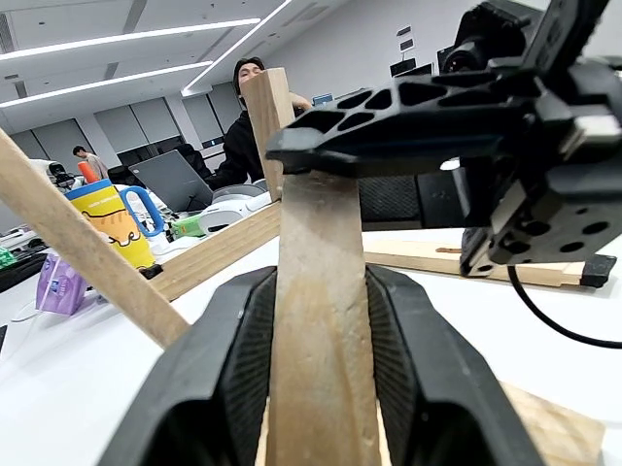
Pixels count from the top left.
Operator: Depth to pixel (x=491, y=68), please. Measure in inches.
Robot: About 4.0 in from the camera.
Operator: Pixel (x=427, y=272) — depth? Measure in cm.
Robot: Around 33.5 cm.
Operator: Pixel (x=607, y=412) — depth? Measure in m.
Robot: Approximately 0.162 m.
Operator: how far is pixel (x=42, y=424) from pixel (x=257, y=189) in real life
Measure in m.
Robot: It comes to 0.518 m.
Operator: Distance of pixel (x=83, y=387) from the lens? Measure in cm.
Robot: Around 34.4 cm.
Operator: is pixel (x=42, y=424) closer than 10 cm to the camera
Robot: No.
